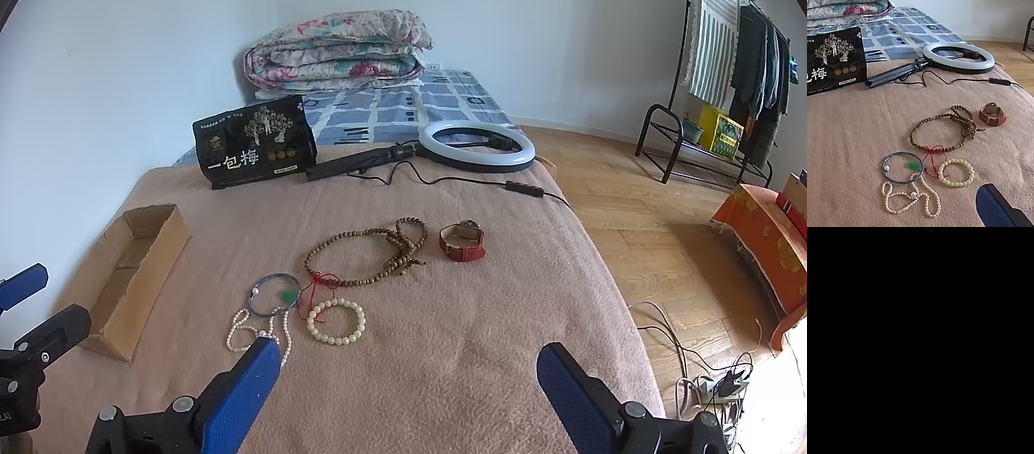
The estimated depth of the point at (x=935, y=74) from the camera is 0.643 metres.
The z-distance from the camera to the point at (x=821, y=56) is 0.487 metres.
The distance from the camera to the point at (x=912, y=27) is 1.098 metres.
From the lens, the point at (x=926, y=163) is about 0.372 metres away.
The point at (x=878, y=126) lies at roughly 0.441 metres from the camera.
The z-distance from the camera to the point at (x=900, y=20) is 1.217 metres.
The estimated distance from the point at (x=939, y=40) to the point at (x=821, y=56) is 0.604 metres.
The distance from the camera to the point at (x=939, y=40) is 0.956 metres.
